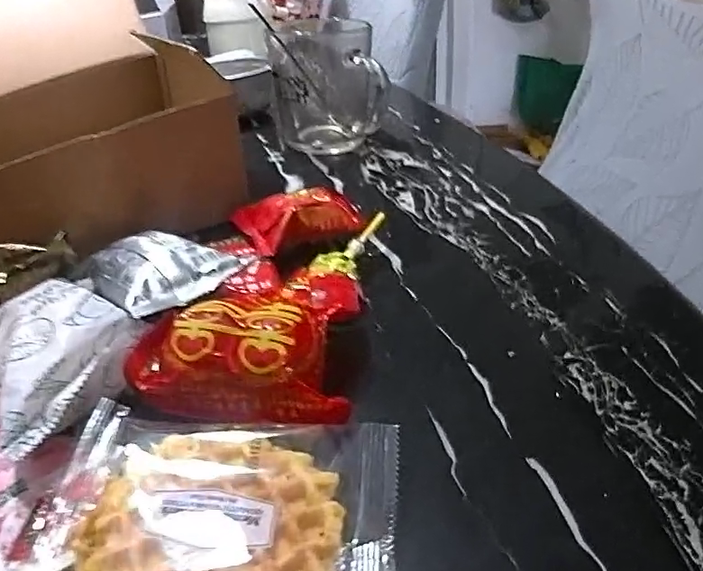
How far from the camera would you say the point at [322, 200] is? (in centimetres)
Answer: 33.0 centimetres
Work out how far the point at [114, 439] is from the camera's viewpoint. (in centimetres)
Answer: 20.3 centimetres
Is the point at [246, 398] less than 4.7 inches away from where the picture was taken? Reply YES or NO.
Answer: NO
